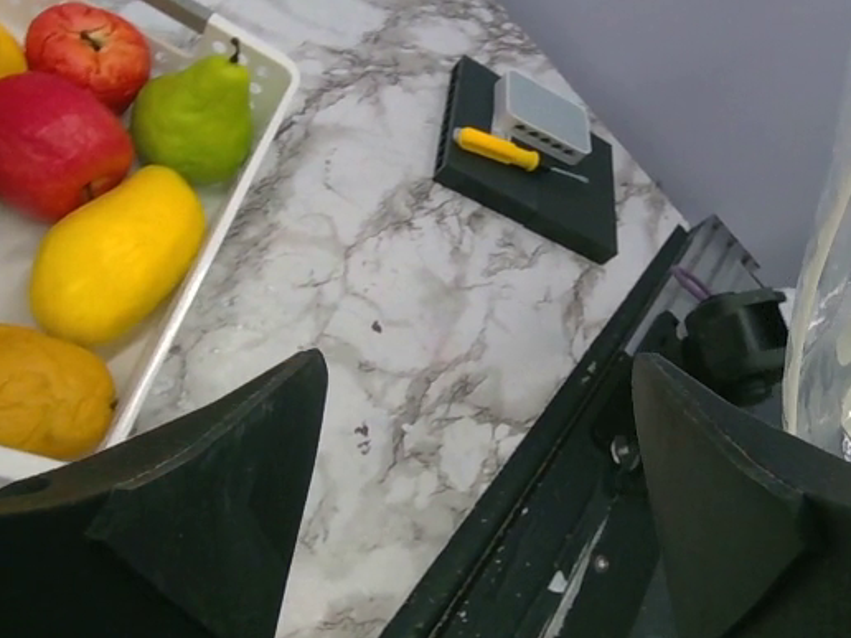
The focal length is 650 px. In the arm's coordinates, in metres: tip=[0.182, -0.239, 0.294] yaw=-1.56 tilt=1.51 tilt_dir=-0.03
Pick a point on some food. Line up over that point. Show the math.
Food: at (78, 42)
Going straight down, the gripper lands at: (194, 576)
Gap right in the image ≈ -0.150 m
Gap up in the image ≈ 0.259 m
Image right, in the arm's axes = (cos(yaw), sin(yaw)) = (cos(-1.56), sin(-1.56)) = (0.011, -1.000)
Image up, in the arm's axes = (-sin(yaw), cos(yaw)) = (1.000, 0.011)
Move = gap right * image right + gap up * image up = -0.150 * (0.011, -1.000) + 0.259 * (1.000, 0.011) = (0.257, 0.153) m
Target = tip + move = (0.182, -0.239) + (0.257, 0.153) = (0.439, -0.086) m
Distance to move = sqrt(0.257^2 + 0.153^2) = 0.299 m
Already lined up (within 0.02 m)? 0.299 >= 0.02, so no
